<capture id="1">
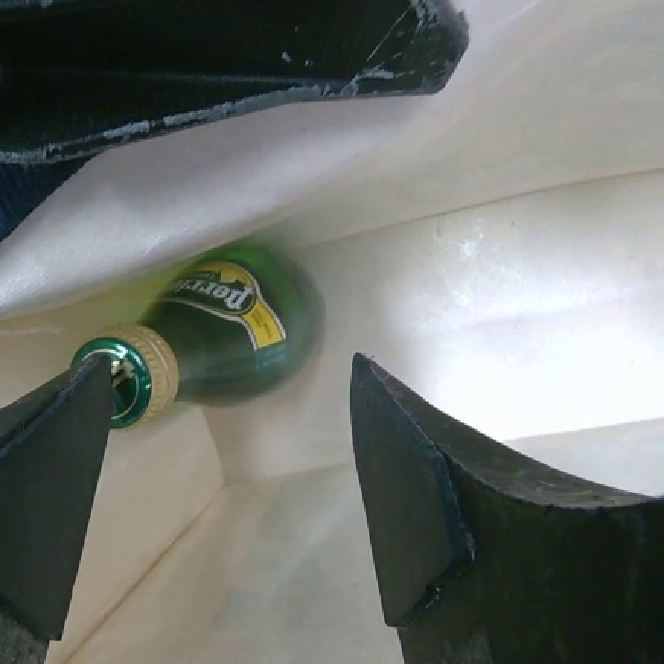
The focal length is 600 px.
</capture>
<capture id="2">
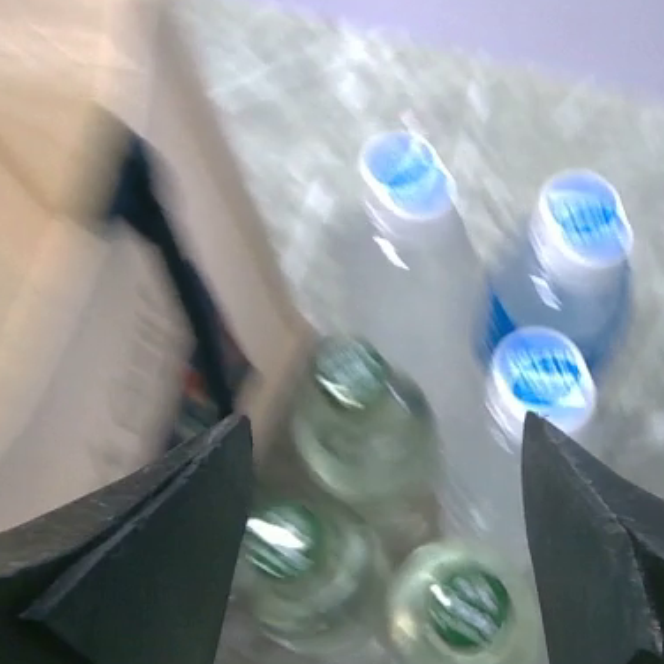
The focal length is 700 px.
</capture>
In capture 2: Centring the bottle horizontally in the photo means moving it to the left.
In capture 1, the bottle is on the left.
